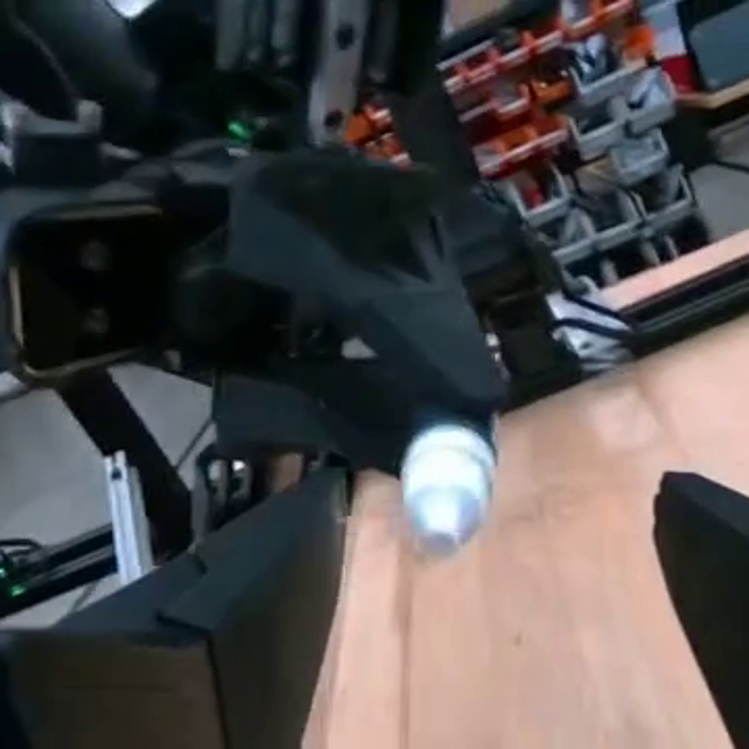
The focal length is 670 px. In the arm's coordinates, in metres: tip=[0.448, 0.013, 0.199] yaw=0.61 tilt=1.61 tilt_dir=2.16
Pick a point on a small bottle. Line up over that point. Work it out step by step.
Small bottle: at (450, 465)
Spot straight below the gripper: below the picture
Gap right in the picture ≈ -0.007 m
Gap up in the picture ≈ 0.015 m
Picture right, in the arm's axes = (cos(yaw), sin(yaw)) = (cos(0.61), sin(0.61)) = (0.820, 0.573)
Picture up, in the arm's axes = (-sin(yaw), cos(yaw)) = (-0.573, 0.820)
Move = gap right × picture right + gap up × picture up = -0.007 × (0.820, 0.573) + 0.015 × (-0.573, 0.820) = (-0.014, 0.008) m
Goal = tip + move = (0.448, 0.013) + (-0.014, 0.008) = (0.434, 0.021) m
Length of the move = √((-0.014)² + 0.008²) = 0.016 m
Lined up to begin with (within 0.02 m)? 0.016 < 0.02, so yes
